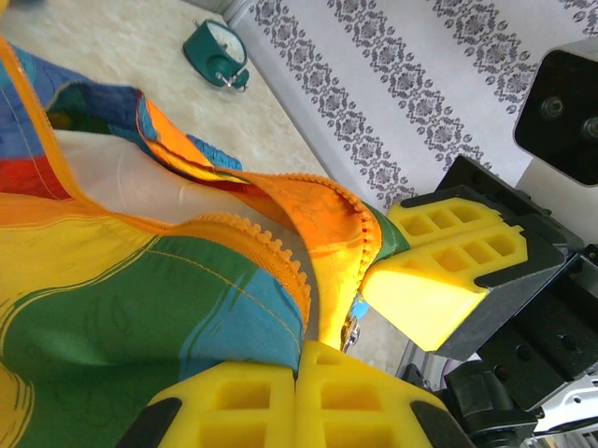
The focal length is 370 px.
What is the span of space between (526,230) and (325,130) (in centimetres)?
64.5

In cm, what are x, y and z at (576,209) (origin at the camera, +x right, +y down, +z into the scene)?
(12.1, -0.7, 15.4)

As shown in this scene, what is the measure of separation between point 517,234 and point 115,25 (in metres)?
0.52

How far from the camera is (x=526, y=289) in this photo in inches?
5.22

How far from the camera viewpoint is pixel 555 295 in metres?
0.16

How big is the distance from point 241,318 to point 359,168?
69.5 cm

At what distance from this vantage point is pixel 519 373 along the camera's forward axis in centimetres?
15.9

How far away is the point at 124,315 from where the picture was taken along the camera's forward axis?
8.8 cm

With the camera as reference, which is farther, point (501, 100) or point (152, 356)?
point (501, 100)

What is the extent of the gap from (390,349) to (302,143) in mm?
398

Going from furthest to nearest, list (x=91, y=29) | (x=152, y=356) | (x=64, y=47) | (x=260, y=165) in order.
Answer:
1. (x=260, y=165)
2. (x=91, y=29)
3. (x=64, y=47)
4. (x=152, y=356)

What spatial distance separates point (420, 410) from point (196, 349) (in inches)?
1.81

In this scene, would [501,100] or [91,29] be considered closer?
[91,29]

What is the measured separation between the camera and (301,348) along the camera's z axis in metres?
0.08

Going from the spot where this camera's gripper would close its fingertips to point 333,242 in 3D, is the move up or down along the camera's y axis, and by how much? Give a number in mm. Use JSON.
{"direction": "up", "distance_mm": 30}

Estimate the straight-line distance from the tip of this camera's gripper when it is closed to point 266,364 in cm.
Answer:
1.9

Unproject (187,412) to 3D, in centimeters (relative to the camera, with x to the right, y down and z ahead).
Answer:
(-1.8, 3.1, 6.1)

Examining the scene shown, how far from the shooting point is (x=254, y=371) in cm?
7.5

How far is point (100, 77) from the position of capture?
0.39 meters

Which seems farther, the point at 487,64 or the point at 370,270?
the point at 487,64

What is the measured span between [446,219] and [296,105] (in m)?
0.68

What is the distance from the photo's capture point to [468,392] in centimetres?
39.9

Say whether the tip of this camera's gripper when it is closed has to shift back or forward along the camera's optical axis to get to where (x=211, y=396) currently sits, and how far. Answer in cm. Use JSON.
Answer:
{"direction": "back", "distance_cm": 2.7}

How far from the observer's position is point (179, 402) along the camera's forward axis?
6.4 cm

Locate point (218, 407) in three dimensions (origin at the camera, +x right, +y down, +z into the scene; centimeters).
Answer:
(-1.4, 3.3, 6.8)

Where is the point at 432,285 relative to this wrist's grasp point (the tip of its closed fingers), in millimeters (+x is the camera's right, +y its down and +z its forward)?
(45, -15, 28)

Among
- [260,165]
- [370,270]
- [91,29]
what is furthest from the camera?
[260,165]
